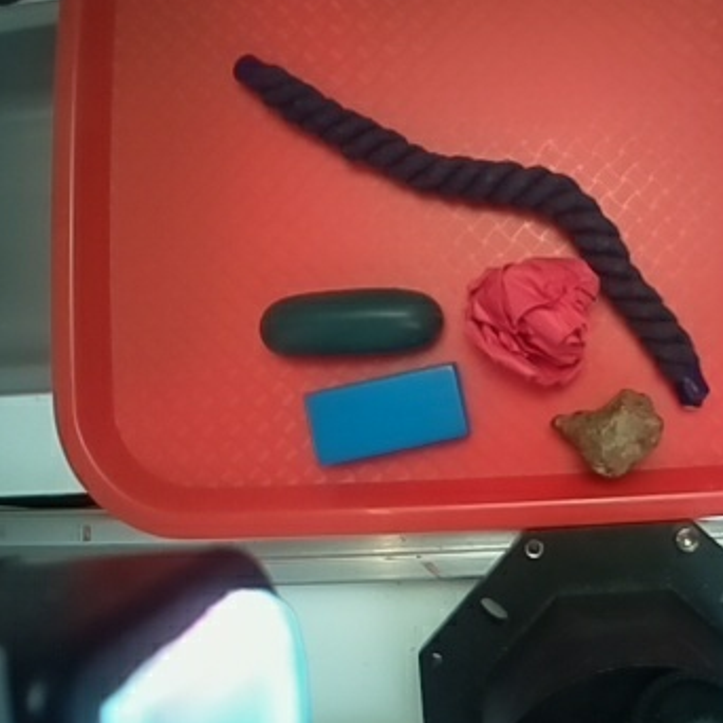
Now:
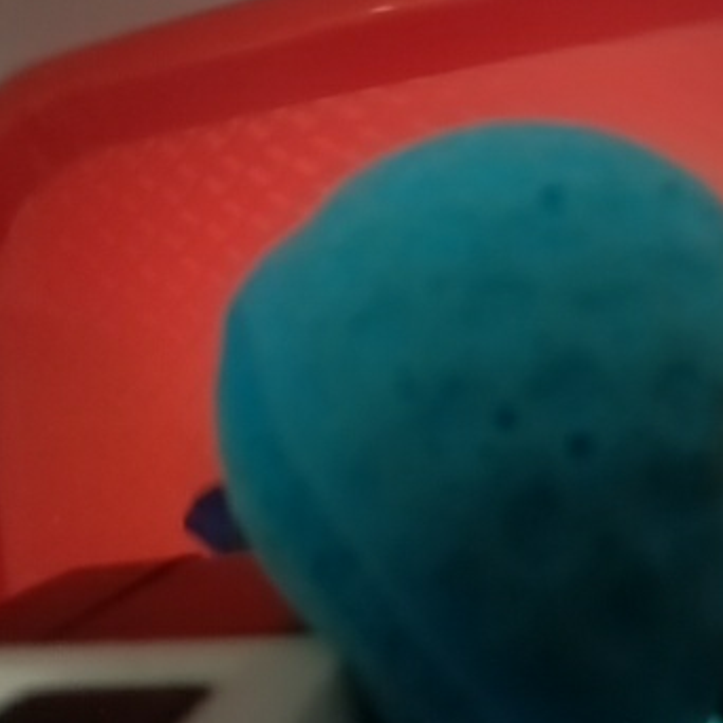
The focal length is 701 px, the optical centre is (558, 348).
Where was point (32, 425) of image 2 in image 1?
[173, 12]
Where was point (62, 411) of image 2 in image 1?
[192, 5]
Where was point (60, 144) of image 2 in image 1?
out of view
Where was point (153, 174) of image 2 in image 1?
out of view
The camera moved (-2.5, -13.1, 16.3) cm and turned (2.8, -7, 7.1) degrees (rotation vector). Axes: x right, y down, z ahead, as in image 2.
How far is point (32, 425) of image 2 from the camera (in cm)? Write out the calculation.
Match in image 1: (173, 12)
Lens distortion: too large to triangulate
Depth ≈ 15.6 cm
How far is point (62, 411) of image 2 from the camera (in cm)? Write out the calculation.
Match in image 1: (192, 5)
Lens distortion: too large to triangulate
Depth ≈ 15.5 cm
